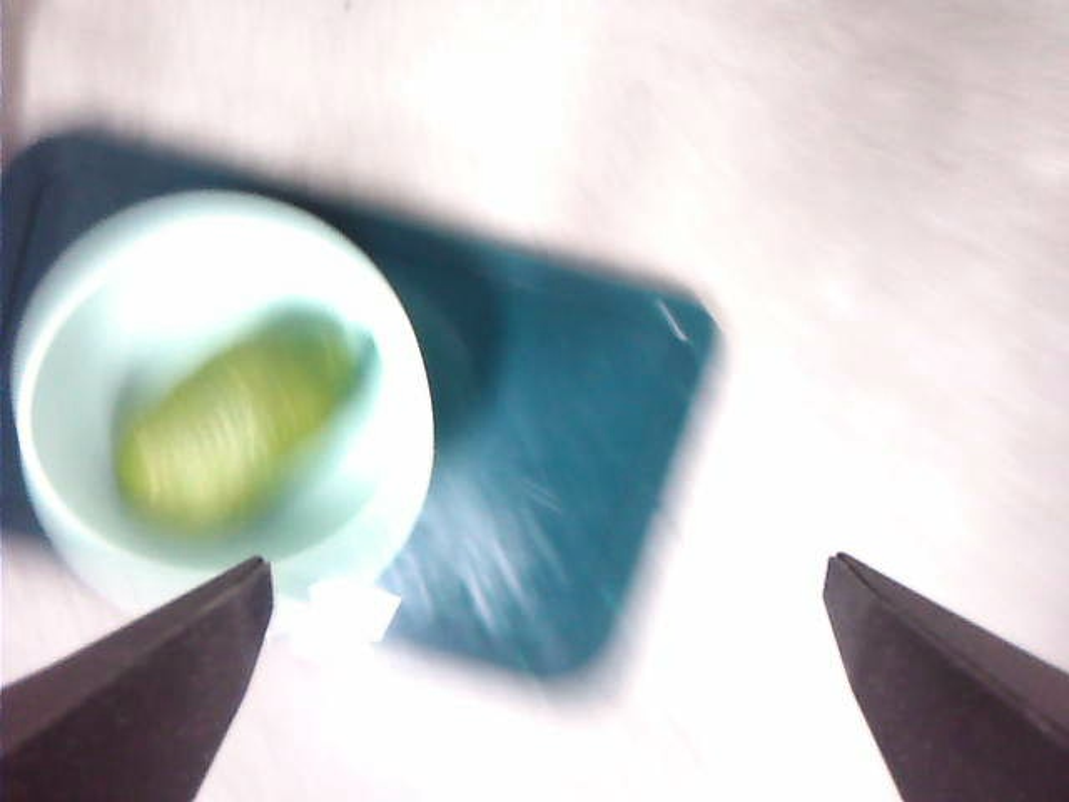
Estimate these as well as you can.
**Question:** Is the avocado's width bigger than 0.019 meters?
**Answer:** Yes.

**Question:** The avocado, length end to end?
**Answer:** Roughly 0.090 meters.

